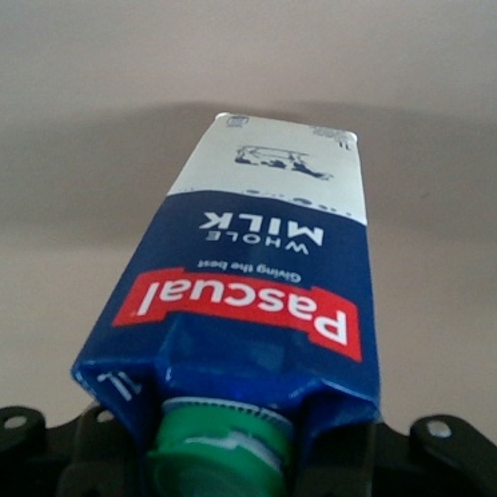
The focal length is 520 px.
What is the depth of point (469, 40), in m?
0.317
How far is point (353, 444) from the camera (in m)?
0.099
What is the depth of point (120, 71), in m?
0.317
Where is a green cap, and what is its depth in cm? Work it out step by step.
Location: (219, 458)
Edges: (147, 455), (290, 455)
Span in pixels = 290 − 147 = 143 px
True span ≈ 2.6 cm
Depth = focal length × true span / span in pixels = 520 × 2.6 / 143 = 9.5 cm
